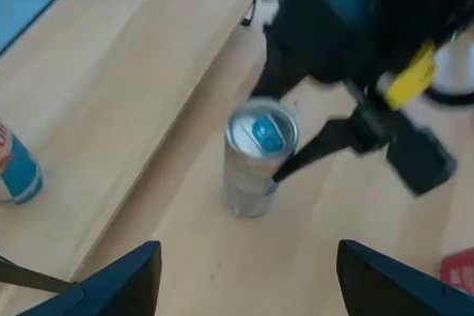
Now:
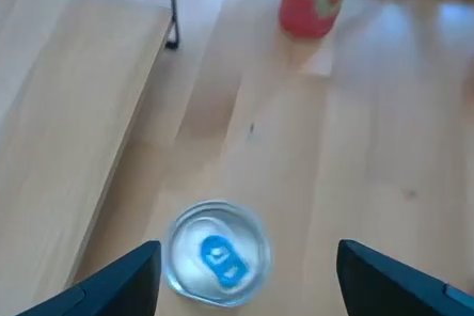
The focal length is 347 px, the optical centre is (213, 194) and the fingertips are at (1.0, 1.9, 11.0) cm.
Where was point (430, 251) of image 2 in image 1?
[409, 234]
